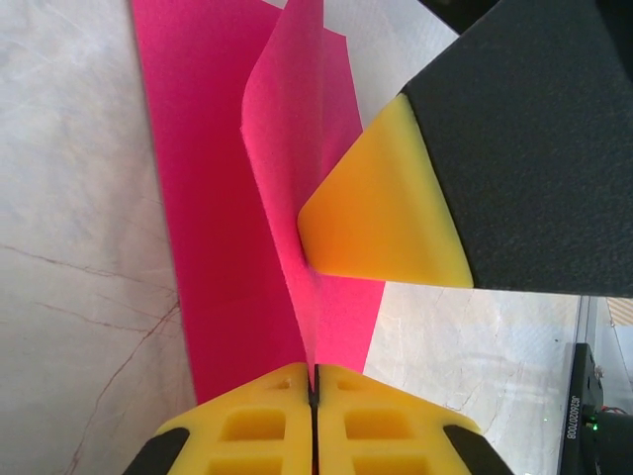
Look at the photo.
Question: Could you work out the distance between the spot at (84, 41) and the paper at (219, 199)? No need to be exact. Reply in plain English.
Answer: Estimated: 5 centimeters.

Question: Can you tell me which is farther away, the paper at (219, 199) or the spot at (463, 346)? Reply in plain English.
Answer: I think the spot at (463, 346).

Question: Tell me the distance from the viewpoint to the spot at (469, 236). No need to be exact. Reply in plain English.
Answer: Its depth is about 6 centimeters.

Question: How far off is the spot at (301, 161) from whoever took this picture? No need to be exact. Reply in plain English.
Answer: About 11 centimeters from the camera.

